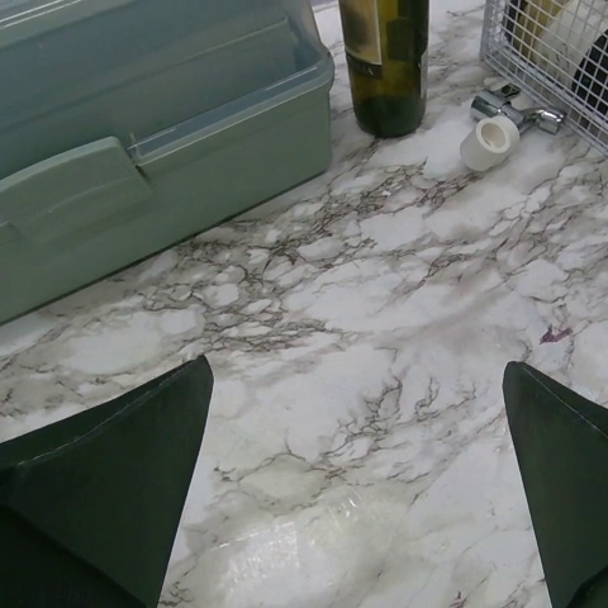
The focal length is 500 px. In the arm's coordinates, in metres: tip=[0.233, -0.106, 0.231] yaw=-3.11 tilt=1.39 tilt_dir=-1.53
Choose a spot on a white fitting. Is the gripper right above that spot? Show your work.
White fitting: at (489, 145)
Spot straight below the gripper: (389, 497)
Offset right in the image ~ 0.095 m
Offset up in the image ~ 0.287 m
Image right, in the arm's axes = (cos(yaw), sin(yaw)) = (cos(-3.11), sin(-3.11)) = (-1.000, -0.032)
Image up, in the arm's axes = (-sin(yaw), cos(yaw)) = (0.032, -1.000)
Move = offset right * image right + offset up * image up = 0.095 * (-1.000, -0.032) + 0.287 * (0.032, -1.000) = (-0.086, -0.290) m
New position = tip + move = (0.233, -0.106) + (-0.086, -0.290) = (0.147, -0.396) m
Length of the move = sqrt((-0.086)**2 + (-0.290)**2) = 0.302 m
Lined up (within 0.02 m)? 0.302 >= 0.02, so no
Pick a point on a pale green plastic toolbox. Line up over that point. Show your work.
Pale green plastic toolbox: at (134, 123)
Spot straight below the gripper: (389, 497)
Offset right in the image ~ -0.167 m
Offset up in the image ~ 0.224 m
Image right, in the arm's axes = (cos(yaw), sin(yaw)) = (cos(-3.11), sin(-3.11)) = (-1.000, -0.032)
Image up, in the arm's axes = (-sin(yaw), cos(yaw)) = (0.032, -1.000)
Move = offset right * image right + offset up * image up = -0.167 * (-1.000, -0.032) + 0.224 * (0.032, -1.000) = (0.174, -0.219) m
New position = tip + move = (0.233, -0.106) + (0.174, -0.219) = (0.407, -0.325) m
Length of the move = sqrt(0.174**2 + (-0.219)**2) = 0.280 m
Lined up before the move (within 0.02 m)? 0.280 >= 0.02, so no
